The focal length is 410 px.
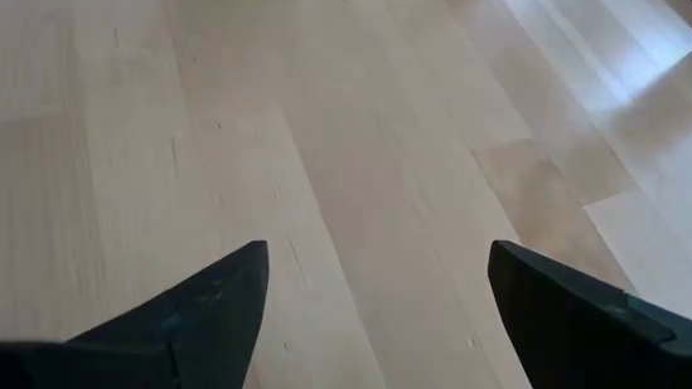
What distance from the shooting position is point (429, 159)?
8.88 inches

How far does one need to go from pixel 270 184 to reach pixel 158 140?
59 millimetres

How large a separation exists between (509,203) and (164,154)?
0.180m

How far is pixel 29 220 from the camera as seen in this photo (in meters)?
0.171

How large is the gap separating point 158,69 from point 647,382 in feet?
0.775

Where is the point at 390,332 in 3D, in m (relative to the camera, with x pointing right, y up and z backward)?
(0.019, -0.060, -0.177)

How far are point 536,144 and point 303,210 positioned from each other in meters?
0.148

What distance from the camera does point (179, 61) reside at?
0.225 meters

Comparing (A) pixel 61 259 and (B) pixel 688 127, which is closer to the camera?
(A) pixel 61 259

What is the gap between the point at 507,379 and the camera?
177 millimetres

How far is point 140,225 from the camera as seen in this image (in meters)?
0.179

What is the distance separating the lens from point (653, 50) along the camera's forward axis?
0.315 m

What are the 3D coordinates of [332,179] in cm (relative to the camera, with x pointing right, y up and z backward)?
(-0.7, 0.8, -20.8)

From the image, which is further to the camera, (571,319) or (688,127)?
(688,127)

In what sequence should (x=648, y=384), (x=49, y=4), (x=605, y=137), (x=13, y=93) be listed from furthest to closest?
(x=605, y=137)
(x=49, y=4)
(x=13, y=93)
(x=648, y=384)

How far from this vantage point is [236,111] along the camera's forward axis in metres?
0.217

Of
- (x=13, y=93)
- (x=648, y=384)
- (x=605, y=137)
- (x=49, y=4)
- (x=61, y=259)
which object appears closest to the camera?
(x=648, y=384)

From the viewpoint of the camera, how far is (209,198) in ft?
0.625

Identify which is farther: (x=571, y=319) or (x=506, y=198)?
(x=506, y=198)

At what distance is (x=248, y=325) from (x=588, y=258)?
0.194m

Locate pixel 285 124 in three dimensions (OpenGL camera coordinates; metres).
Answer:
(-0.032, 0.038, -0.218)

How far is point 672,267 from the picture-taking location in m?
0.222
